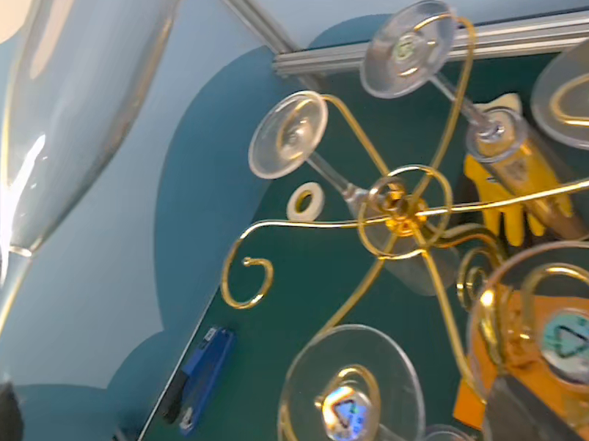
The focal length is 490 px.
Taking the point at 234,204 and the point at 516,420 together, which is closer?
the point at 516,420

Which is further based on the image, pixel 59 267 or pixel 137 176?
pixel 137 176

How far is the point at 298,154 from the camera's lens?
0.35 meters

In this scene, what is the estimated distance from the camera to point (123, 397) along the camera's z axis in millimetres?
915

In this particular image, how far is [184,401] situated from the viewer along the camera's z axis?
30.98 inches

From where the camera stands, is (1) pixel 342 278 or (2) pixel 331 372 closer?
(2) pixel 331 372

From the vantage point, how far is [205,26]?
0.89 meters

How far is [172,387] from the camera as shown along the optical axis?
782mm

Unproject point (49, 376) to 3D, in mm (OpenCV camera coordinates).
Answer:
(-403, 230, 822)

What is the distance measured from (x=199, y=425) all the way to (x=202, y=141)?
0.45 m

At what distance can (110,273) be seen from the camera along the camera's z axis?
0.86 meters

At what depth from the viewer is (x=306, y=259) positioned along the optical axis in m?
0.80

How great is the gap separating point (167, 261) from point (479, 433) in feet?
1.87

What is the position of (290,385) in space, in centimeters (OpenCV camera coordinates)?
(-0.4, 7.3, 26.2)

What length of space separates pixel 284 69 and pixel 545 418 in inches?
37.28

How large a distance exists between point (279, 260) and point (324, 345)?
584 millimetres

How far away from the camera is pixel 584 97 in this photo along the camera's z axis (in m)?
0.24

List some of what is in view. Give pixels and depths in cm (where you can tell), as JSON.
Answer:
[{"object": "rack", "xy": [398, 204], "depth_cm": 28.8}, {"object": "wine glass", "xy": [83, 85]}]
